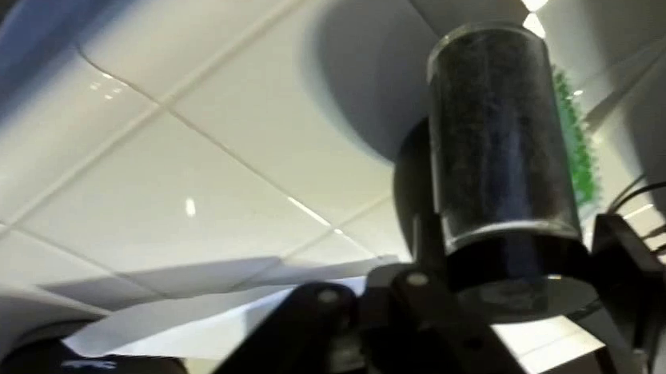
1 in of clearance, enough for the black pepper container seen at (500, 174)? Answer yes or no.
no
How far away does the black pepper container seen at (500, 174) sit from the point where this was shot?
0.170 m
